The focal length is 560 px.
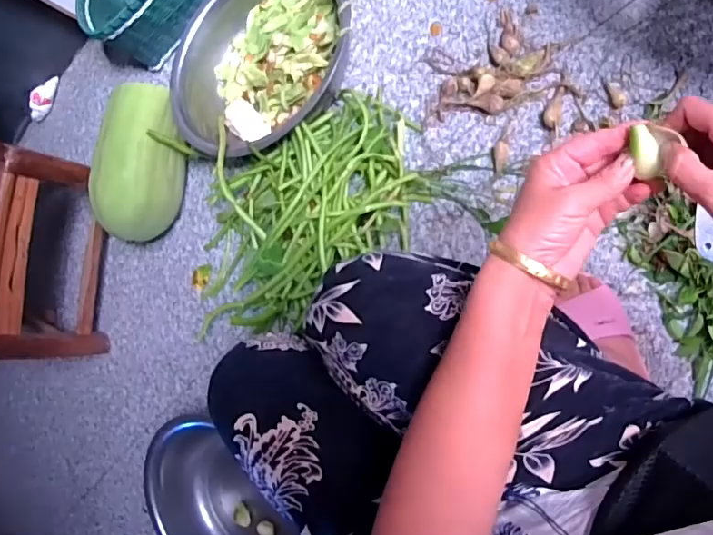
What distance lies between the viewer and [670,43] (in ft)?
2.03

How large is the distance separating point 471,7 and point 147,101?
525 mm

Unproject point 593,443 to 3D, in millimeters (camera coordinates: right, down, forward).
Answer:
(154, 123, 338)

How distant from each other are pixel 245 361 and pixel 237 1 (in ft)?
2.20

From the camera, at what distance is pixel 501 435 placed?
1.074 feet

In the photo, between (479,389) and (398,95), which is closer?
(479,389)

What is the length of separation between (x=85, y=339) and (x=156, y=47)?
54.7cm

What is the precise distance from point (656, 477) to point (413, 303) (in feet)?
0.65

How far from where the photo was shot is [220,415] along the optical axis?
412 mm

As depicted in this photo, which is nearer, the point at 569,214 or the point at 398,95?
the point at 569,214

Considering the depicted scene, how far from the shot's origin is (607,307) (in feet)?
2.01

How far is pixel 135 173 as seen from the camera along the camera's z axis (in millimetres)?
815

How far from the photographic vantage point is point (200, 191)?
935 millimetres

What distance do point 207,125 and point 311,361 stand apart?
23.50 inches

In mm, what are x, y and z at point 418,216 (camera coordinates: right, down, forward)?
(85, -69, 761)

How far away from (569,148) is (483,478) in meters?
0.22

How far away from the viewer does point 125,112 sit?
31.99 inches

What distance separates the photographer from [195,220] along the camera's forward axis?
93.9cm

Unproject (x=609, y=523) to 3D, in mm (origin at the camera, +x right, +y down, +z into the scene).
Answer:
(147, 165, 296)

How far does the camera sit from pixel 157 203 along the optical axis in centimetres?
85.6
